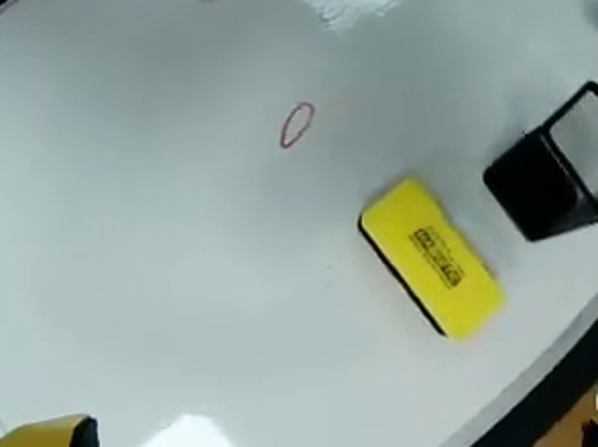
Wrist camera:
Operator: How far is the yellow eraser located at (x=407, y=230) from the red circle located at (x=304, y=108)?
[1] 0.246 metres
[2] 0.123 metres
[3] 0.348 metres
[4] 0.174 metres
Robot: 2
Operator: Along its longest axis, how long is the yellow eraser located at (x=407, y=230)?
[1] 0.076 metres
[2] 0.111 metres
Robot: 2
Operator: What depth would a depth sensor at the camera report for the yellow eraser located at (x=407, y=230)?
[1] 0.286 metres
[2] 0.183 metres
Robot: 1
